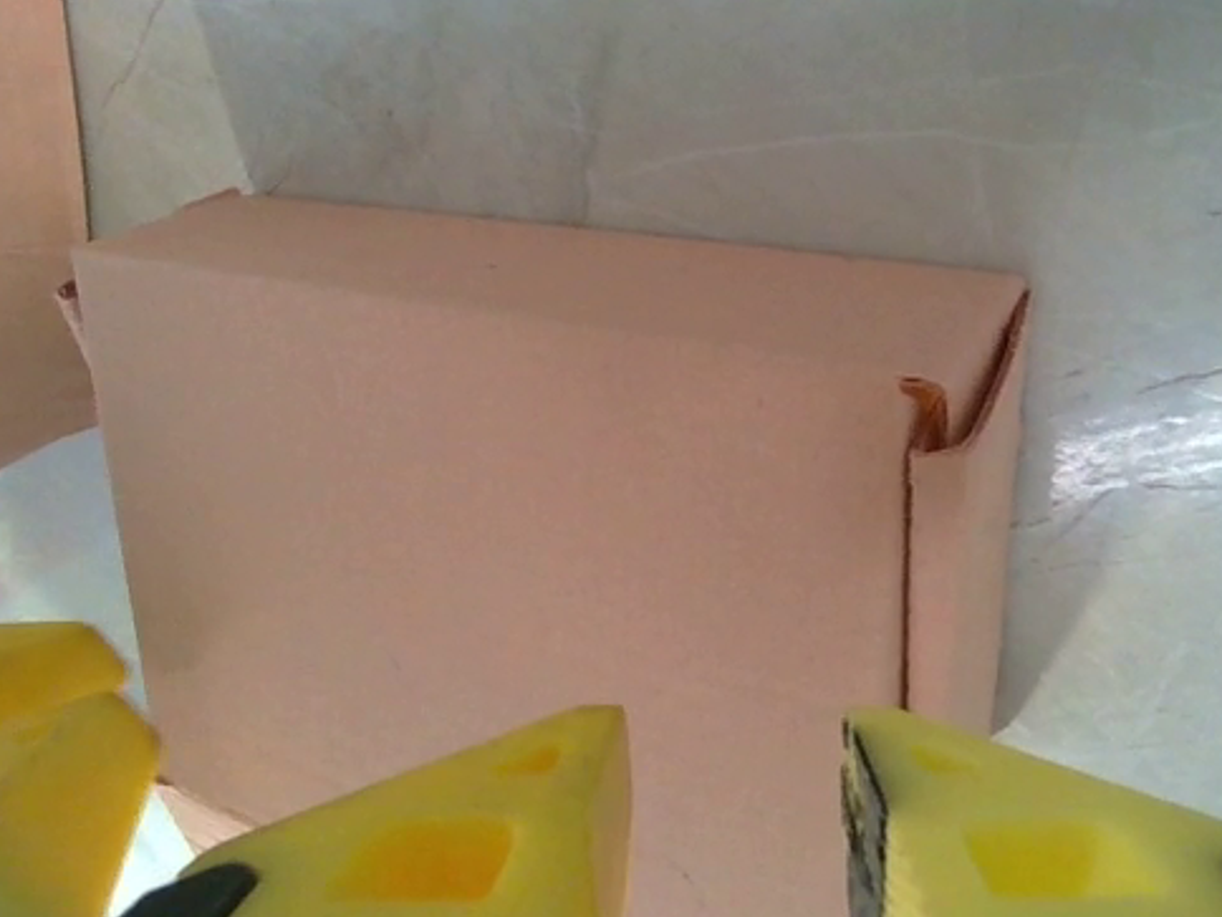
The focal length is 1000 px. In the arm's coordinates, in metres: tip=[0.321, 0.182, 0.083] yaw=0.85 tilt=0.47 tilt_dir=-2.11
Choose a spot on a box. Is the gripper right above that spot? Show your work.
Box: at (503, 509)
Spot straight below the gripper: (839, 577)
Error right in the picture ≈ -0.047 m
Error up in the picture ≈ -0.004 m
Picture right, in the arm's axes = (cos(yaw), sin(yaw)) = (cos(0.85), sin(0.85)) = (0.660, 0.751)
Picture up, in the arm's axes = (-sin(yaw), cos(yaw)) = (-0.751, 0.660)
Move = error right × picture right + error up × picture up = -0.047 × (0.660, 0.751) + (-0.004) × (-0.751, 0.660) = (-0.028, -0.038) m
Target = tip + move = (0.321, 0.182) + (-0.028, -0.038) = (0.293, 0.144) m
Length of the move = √((-0.028)² + (-0.038)²) = 0.047 m
Lined up (within 0.02 m)? 0.047 ≥ 0.02, so no
